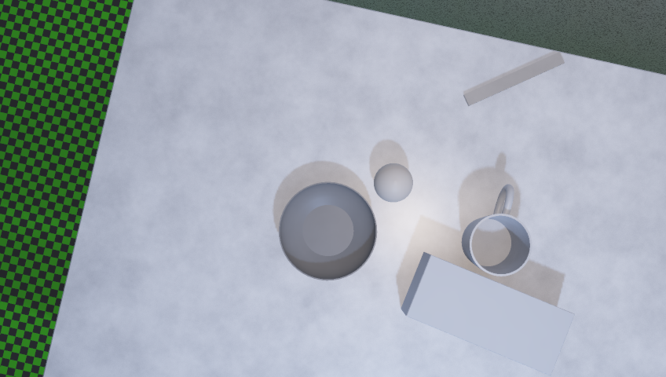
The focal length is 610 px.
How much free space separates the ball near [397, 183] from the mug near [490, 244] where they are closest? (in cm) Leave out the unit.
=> 9.2
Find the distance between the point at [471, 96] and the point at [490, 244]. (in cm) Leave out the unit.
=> 20.8
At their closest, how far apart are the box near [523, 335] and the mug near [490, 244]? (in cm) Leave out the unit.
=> 0.6
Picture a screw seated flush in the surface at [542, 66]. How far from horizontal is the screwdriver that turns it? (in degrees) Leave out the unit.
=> 89
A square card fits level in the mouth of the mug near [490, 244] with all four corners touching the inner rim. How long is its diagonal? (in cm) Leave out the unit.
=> 7.5
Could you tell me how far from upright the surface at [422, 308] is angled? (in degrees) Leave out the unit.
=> 90
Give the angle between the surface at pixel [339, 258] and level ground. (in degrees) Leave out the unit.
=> 24
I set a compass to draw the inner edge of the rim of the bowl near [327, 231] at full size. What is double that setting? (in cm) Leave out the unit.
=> 12.9
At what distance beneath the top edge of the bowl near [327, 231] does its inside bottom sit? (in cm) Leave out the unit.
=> 3.1
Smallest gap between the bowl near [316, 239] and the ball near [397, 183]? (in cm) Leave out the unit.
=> 1.7
